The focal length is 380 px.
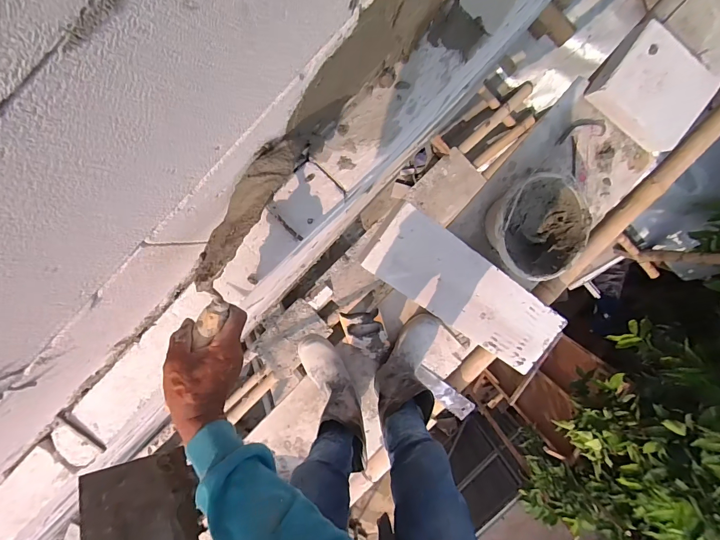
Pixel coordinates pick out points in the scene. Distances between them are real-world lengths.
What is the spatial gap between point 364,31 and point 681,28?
1.047 metres

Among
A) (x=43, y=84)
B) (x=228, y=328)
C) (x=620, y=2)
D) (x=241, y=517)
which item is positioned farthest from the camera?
(x=620, y=2)

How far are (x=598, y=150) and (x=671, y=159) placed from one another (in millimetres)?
321

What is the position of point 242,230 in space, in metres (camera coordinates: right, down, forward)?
(-0.118, -0.039, 0.379)

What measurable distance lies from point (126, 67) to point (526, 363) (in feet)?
3.638

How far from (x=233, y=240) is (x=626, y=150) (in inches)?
41.75

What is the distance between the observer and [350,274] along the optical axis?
2.738 metres

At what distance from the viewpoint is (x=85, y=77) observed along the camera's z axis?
0.170 m

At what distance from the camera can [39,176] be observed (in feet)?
0.633

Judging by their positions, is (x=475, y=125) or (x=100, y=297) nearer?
(x=100, y=297)

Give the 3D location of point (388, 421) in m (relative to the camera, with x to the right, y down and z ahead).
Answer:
(0.061, 0.327, 0.813)

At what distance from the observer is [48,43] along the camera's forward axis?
144 mm

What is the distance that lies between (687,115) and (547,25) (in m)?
1.152

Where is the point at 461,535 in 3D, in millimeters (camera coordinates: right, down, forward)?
(137, 357, 506)

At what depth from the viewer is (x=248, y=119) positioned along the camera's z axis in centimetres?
33.6

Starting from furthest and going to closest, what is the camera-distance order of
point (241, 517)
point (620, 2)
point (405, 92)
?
point (620, 2), point (405, 92), point (241, 517)

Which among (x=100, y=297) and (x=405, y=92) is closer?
(x=100, y=297)

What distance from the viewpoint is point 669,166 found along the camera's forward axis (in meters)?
1.103

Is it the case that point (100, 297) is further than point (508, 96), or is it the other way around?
point (508, 96)

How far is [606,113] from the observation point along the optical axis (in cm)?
96.9

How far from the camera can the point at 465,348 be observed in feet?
3.578

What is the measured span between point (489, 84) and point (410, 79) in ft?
7.824

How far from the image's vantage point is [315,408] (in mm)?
1087
